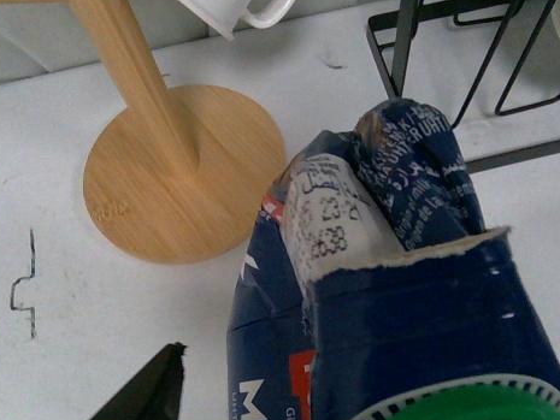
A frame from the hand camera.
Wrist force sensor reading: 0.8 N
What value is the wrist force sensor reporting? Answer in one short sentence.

The wrist force sensor reads 0.8 N.

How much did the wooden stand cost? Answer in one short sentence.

I can't tell its price from the photo.

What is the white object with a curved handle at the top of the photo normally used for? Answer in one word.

Drinking

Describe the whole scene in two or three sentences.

A crumpled dark blue carton with white lettering stands in the foreground on a pale, marked surface. Behind it are a round-based wooden stand, part of a white cup and a black wire rack. A dark shape shows at the lower left edge.

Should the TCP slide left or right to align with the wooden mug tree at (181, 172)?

left

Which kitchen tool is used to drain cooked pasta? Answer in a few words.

A colander or strainer

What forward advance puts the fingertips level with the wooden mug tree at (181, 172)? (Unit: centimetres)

19.0

